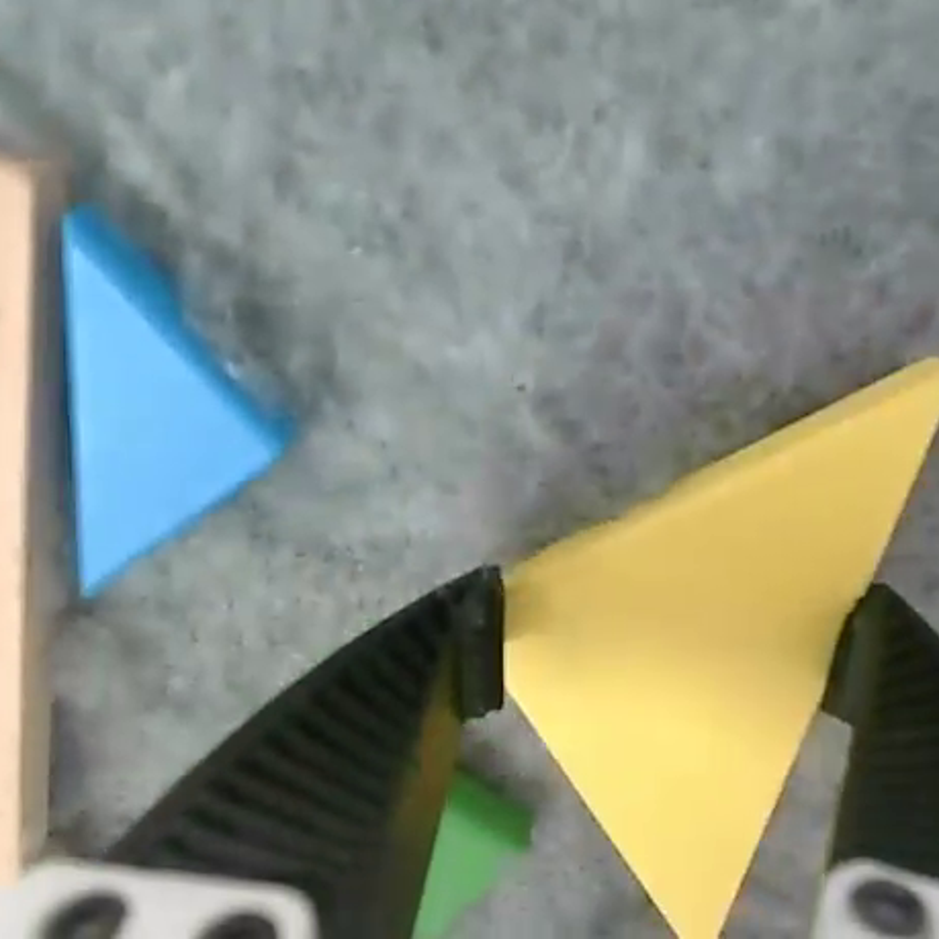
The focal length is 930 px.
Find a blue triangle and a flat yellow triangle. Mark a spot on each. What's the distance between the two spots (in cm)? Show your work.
Blue triangle: at (140, 418), depth ≈ 10.7 cm
Flat yellow triangle: at (710, 655), depth ≈ 11.8 cm
Difference in the image plane ≈ 7.4 cm
Depth difference = 11.8 - 10.7 = 1.1 cm
Straight-line distance = √(difference in the image plane² + depth difference²) = √(7.4² + 1.1²) = 7.5 cm
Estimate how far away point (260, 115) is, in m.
0.104
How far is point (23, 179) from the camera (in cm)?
9.8
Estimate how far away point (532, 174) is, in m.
0.106
